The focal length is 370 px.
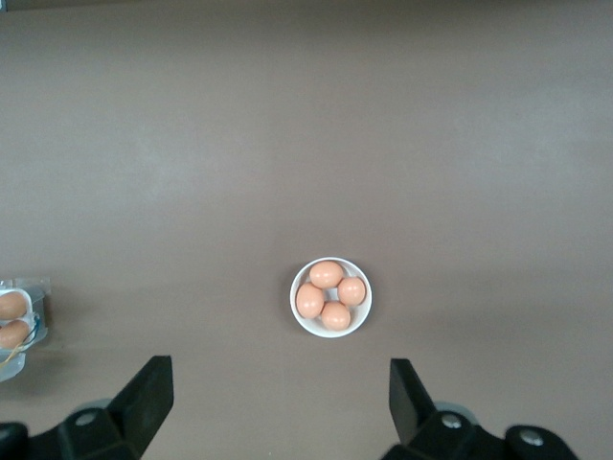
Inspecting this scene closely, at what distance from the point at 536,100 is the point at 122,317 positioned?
73.7cm

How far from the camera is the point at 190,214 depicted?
1.925 ft

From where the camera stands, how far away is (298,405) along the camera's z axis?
23.81 inches

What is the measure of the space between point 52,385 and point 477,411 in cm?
70.4

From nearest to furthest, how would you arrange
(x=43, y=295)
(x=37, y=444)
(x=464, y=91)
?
1. (x=37, y=444)
2. (x=464, y=91)
3. (x=43, y=295)

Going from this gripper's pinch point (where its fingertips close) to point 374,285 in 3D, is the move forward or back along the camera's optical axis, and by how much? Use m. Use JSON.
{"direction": "forward", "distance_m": 0.422}

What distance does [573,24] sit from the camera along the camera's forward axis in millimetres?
547

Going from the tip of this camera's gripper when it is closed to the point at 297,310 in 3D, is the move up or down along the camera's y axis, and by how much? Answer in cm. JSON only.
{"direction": "down", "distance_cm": 5.8}

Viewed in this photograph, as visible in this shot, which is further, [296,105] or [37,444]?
[296,105]

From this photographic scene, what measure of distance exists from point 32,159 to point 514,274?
0.79 m

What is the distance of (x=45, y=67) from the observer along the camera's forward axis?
57.5 cm

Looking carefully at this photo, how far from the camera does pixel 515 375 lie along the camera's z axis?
0.59 m

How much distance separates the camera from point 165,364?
0.14 m

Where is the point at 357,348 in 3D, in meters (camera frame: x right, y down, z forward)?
(0.078, 0.188, 0.595)

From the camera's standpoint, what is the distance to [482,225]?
22.59 inches

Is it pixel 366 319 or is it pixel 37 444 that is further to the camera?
pixel 366 319

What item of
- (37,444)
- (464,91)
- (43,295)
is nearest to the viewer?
(37,444)

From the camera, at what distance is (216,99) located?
22.47 inches

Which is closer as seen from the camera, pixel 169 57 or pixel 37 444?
pixel 37 444

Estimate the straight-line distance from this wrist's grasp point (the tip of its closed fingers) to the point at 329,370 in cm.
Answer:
46.7

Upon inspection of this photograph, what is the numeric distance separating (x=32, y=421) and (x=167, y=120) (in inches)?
21.79

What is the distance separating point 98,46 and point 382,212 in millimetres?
511

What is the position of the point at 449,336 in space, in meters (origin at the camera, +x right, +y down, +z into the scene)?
(0.224, 0.168, 0.588)

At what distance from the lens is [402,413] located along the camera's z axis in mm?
128

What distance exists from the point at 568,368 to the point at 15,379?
0.91 meters

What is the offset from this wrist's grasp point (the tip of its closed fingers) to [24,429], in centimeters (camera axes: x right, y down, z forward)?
(-7.2, -0.2, -5.7)

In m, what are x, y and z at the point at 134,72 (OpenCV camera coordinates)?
(-0.271, -0.247, 0.571)
